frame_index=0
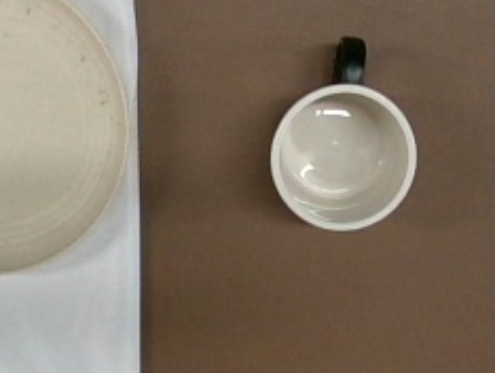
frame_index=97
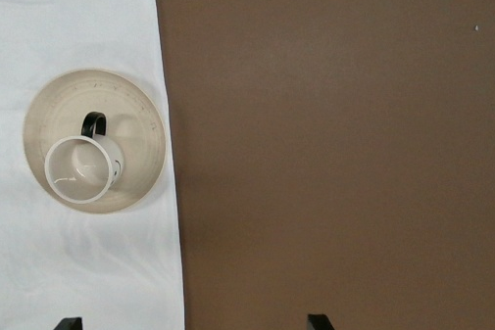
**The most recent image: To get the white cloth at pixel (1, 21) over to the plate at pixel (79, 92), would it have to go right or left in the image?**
right

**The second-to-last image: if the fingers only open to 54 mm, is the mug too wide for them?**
yes

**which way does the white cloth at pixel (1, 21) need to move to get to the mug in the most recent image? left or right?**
right

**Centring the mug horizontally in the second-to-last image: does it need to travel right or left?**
left

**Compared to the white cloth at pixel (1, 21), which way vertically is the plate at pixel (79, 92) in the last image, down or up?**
down

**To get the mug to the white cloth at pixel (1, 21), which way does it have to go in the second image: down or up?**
up

